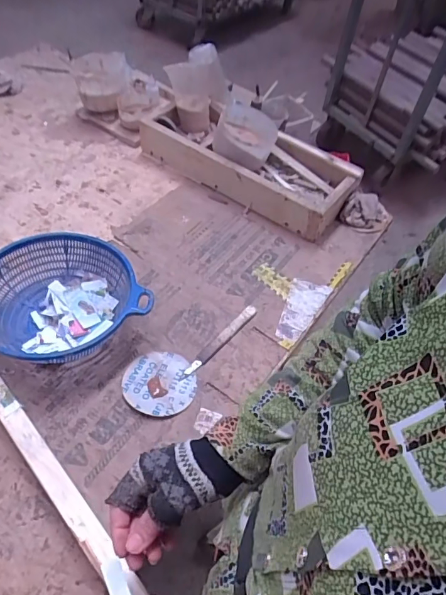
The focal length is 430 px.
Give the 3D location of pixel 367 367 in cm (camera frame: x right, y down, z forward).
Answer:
(9.4, 4.5, 28.2)

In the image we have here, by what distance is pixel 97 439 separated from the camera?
2.108ft

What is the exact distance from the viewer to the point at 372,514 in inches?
9.23

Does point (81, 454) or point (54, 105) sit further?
point (54, 105)

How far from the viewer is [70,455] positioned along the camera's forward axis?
625mm

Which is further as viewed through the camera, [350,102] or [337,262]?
[350,102]

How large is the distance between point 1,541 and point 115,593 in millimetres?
254

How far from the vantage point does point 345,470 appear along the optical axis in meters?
0.256

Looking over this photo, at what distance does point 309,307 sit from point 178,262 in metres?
0.274

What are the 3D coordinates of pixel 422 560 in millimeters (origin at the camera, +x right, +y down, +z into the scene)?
(94, 124, 205)

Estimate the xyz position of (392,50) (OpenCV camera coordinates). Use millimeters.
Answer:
(792, -1149, 2023)

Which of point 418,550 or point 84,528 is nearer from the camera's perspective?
point 418,550

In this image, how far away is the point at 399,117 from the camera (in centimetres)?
210.6

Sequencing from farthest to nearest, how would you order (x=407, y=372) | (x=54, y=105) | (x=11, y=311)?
(x=54, y=105) > (x=11, y=311) > (x=407, y=372)

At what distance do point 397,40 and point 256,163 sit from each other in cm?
156.6

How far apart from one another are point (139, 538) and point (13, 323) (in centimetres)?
48.8

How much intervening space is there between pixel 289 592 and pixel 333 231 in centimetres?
78.2

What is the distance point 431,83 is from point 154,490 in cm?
202.6

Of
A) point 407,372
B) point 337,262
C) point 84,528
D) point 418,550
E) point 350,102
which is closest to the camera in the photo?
point 418,550

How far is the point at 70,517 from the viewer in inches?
21.47

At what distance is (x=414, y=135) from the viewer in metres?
1.997

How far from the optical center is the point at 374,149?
2.217 meters

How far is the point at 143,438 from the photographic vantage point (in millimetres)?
645
